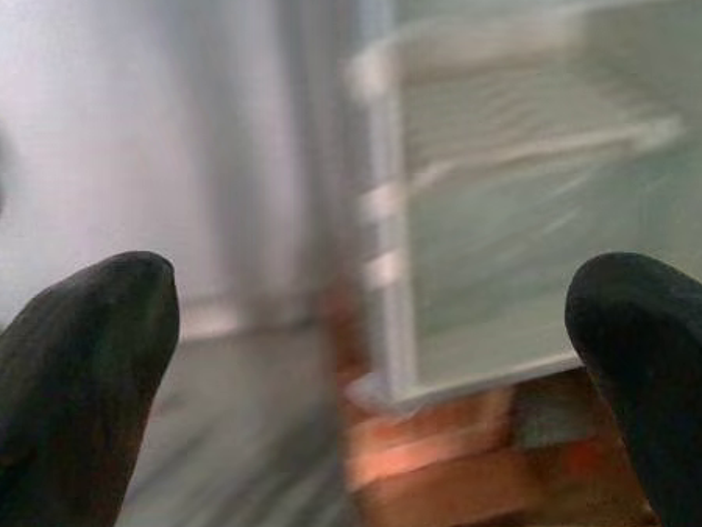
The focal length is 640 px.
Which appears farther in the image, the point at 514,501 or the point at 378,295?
the point at 514,501

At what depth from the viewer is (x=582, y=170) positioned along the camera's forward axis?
0.76 m

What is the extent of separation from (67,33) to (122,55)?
3.14 inches

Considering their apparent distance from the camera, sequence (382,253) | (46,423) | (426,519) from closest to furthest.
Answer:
1. (46,423)
2. (382,253)
3. (426,519)

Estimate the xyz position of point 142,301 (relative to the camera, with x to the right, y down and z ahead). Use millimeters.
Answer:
(-29, 5, 87)

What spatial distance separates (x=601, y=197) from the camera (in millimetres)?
795

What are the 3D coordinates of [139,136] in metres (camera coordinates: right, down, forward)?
(-0.339, -0.203, 1.002)

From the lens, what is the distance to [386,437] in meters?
0.87

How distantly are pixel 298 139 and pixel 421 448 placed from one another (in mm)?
517

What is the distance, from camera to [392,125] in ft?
1.89

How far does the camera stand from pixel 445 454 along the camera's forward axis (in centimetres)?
91.6

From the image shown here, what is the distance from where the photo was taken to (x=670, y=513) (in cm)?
7.8

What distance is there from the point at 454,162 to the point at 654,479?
68.6 centimetres

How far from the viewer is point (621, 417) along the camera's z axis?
0.294ft

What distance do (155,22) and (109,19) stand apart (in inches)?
2.51

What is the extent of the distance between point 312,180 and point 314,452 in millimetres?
450

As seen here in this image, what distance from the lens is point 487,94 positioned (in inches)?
34.66

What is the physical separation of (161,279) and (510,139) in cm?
73.8

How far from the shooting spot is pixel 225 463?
1019mm

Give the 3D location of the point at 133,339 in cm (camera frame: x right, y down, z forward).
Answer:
(-2.9, 1.0, 8.4)

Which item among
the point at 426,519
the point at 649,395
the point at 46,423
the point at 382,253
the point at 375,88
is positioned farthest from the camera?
the point at 426,519

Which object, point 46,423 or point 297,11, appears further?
point 297,11

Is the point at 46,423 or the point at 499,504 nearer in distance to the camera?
the point at 46,423
